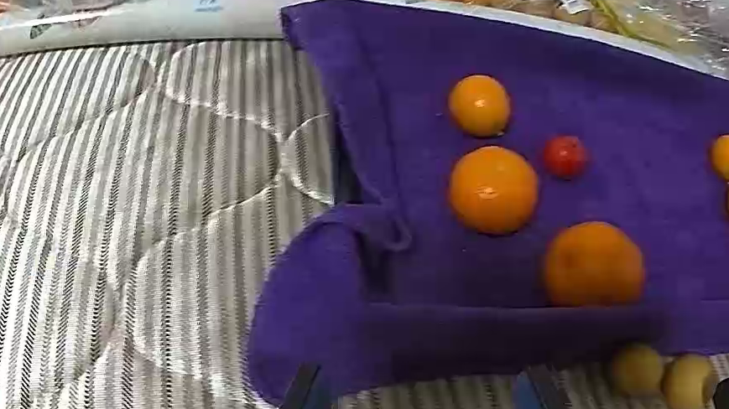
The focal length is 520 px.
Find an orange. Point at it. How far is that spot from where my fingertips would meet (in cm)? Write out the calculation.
Where the fingertips would meet: at (422, 381), depth ≈ 13.1 cm
Orange: at (494, 185), depth ≈ 22.0 cm
Forward = object depth − fingertip depth = 22.0 − 13.1 = 8.9 cm
Right of the fingertips ≈ 3.1 cm
Down from the fingertips ≈ -6.1 cm
Distance = √(forward² + right² + down²) = √(8.9² + 3.1² + (-6.1)²) = 11.2 cm
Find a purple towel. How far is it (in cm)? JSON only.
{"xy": [368, 287], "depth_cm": 18.0}
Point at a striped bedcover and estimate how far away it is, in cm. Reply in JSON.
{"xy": [84, 220], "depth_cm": 19.9}
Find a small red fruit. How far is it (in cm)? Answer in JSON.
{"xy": [564, 155], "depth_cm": 26.4}
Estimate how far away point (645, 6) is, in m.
0.360
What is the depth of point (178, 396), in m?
0.169
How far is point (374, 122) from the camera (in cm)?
24.1
